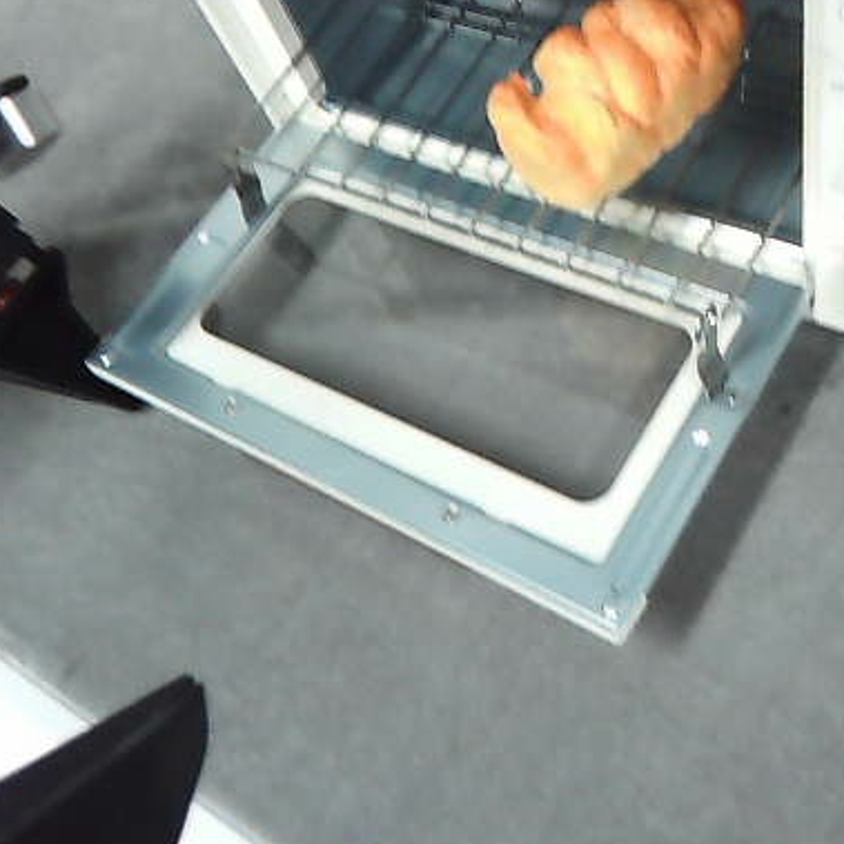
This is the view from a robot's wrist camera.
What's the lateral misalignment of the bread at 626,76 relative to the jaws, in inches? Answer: right: 1.2 inches
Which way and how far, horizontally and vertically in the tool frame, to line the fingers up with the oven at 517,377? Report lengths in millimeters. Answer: left: 10 millimeters; down: 60 millimeters
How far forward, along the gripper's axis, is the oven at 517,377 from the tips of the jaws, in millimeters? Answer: 350 millimeters
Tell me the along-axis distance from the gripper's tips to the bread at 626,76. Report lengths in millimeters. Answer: 286 millimeters
